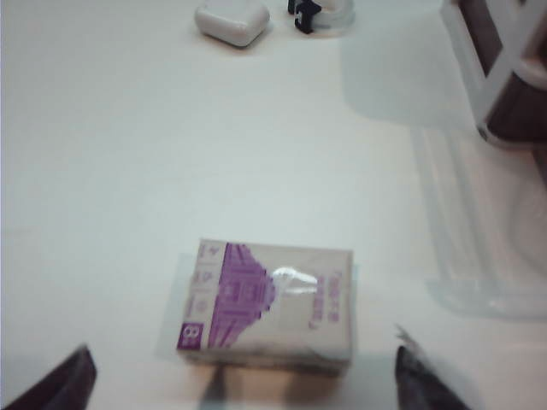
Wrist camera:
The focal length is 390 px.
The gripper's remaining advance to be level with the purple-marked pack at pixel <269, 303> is 0.064m.
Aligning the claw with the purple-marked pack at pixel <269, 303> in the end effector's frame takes 0.004m right and 0.041m down.
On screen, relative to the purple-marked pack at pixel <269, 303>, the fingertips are lower.
